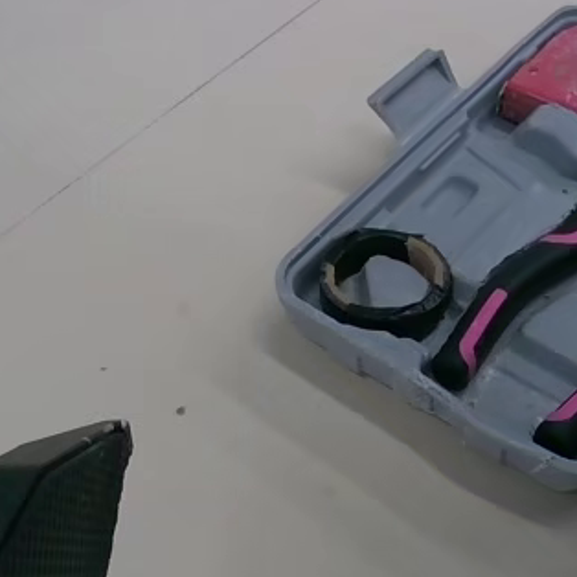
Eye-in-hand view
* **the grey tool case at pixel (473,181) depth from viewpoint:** 262 mm
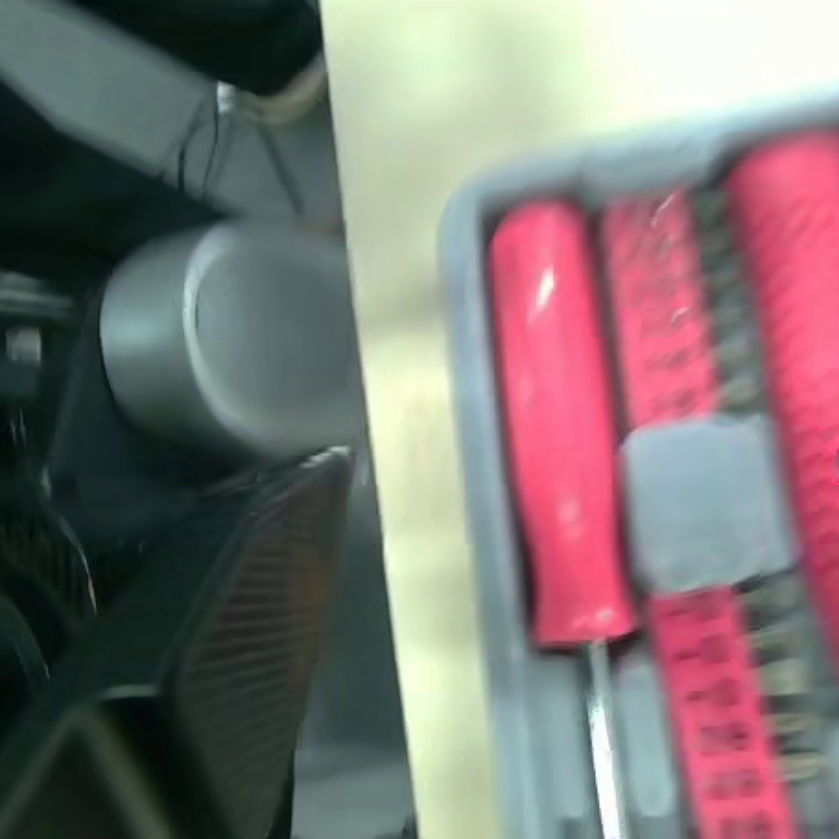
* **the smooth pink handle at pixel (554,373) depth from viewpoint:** 145 mm
